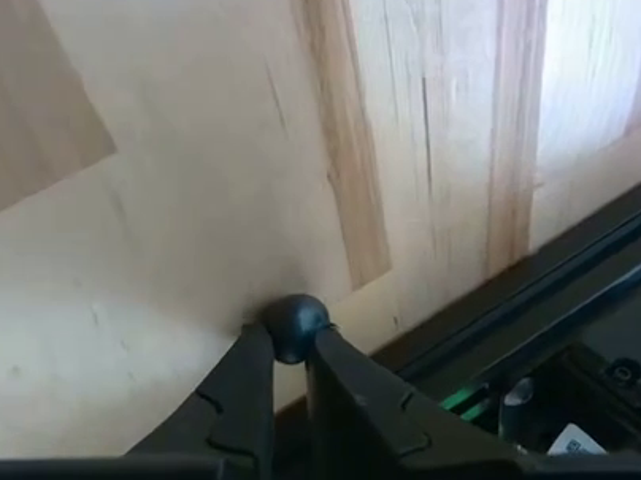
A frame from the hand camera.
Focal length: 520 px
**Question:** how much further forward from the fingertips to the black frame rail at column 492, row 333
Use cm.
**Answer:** around 2.5 cm

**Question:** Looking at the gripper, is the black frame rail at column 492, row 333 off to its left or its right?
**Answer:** right

